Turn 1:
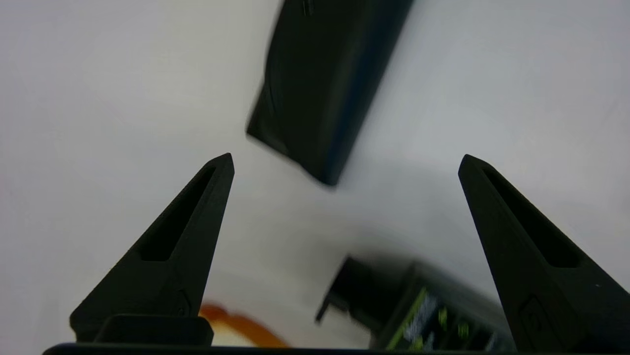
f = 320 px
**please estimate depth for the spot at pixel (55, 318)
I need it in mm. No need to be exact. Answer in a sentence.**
Relative to the camera, the spot at pixel (55, 318) sits at a depth of 292 mm.

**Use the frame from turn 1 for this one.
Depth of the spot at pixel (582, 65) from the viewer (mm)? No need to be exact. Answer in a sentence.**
The spot at pixel (582, 65) has a depth from the camera of 202 mm.

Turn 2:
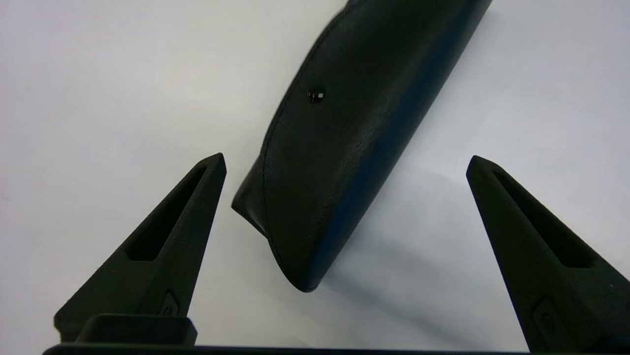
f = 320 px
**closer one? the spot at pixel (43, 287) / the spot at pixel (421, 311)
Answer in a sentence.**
From the camera's viewpoint, the closer of the spot at pixel (43, 287) and the spot at pixel (421, 311) is the spot at pixel (421, 311).

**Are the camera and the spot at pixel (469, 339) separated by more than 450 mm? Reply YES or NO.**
NO.

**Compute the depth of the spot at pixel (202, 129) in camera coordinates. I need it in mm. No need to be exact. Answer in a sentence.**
From the lens, the spot at pixel (202, 129) is about 245 mm away.

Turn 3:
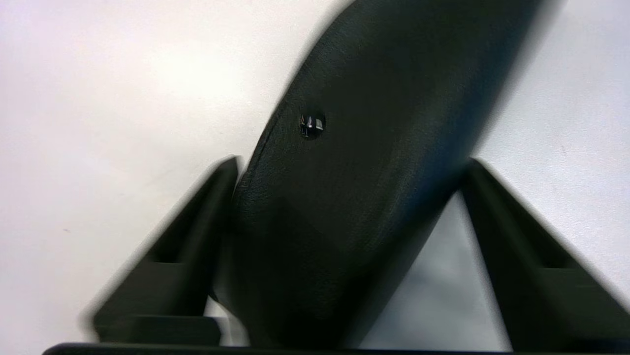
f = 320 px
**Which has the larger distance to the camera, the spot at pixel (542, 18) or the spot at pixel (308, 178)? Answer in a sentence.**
Of the spot at pixel (542, 18) and the spot at pixel (308, 178), the one with the larger depth is the spot at pixel (542, 18).

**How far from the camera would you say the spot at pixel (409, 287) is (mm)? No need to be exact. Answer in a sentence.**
Relative to the camera, the spot at pixel (409, 287) sits at a depth of 140 mm.

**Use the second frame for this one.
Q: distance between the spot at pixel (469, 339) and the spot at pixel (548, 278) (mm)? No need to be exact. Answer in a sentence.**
The straight-line distance between the spot at pixel (469, 339) and the spot at pixel (548, 278) is 131 mm.

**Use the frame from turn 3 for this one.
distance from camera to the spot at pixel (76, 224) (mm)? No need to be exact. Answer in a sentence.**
The depth of the spot at pixel (76, 224) is 184 mm.

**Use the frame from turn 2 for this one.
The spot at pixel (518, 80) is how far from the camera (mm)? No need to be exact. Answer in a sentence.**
The distance between the camera and the spot at pixel (518, 80) comes out to 198 mm.

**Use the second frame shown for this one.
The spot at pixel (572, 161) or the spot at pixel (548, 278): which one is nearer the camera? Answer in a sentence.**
Checking the spot at pixel (572, 161) against the spot at pixel (548, 278), the one with less depth is the spot at pixel (548, 278).

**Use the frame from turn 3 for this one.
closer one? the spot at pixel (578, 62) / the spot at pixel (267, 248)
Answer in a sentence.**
Comparing the spot at pixel (578, 62) with the spot at pixel (267, 248), the nearer to the camera is the spot at pixel (267, 248).

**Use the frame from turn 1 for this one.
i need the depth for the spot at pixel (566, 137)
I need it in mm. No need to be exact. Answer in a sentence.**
As far as I can tell, the spot at pixel (566, 137) is 202 mm from the camera.

